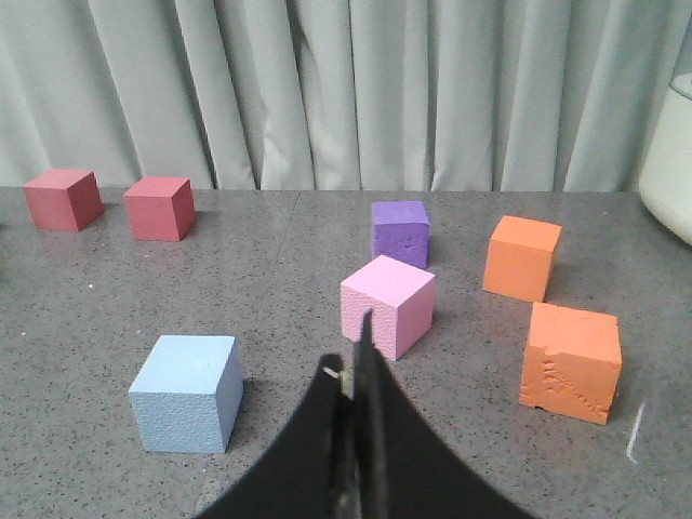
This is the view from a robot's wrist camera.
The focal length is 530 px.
Question: If an outpainting tool extended the scene outward past the blue block at 186,391, away from the notched block at 573,357, which border would grow, right or left?
Answer: Left

Question: Which side edge of the image is the blue block at 186,391 not close to, left or right?
Answer: Right

